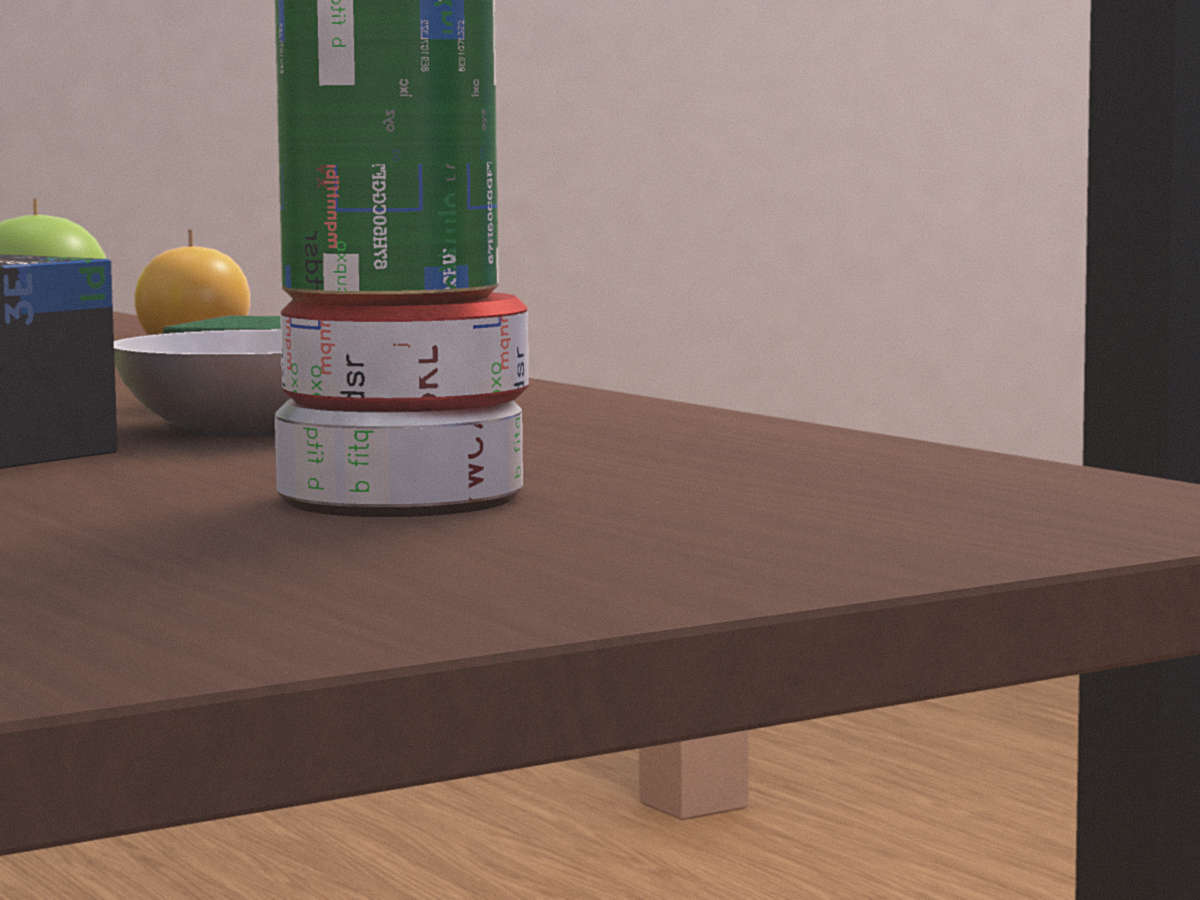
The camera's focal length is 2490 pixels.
<question>Which has the lower depth value, the spot at pixel 618,868 or the can at 398,460? Reply in plain English.</question>
<answer>Pretty sure it's the can at 398,460.</answer>
<question>Which has the lower depth value, the spot at pixel 603,364 or the spot at pixel 48,222? Reply in plain English.</question>
<answer>Pretty sure it's the spot at pixel 48,222.</answer>
<question>Which has the lower depth value, the spot at pixel 280,399 or the spot at pixel 379,649? Reply in plain English.</question>
<answer>Pretty sure it's the spot at pixel 379,649.</answer>
<question>Which has the lower depth value, the spot at pixel 950,361 or the spot at pixel 1187,870? Reply in plain English.</question>
<answer>Pretty sure it's the spot at pixel 1187,870.</answer>
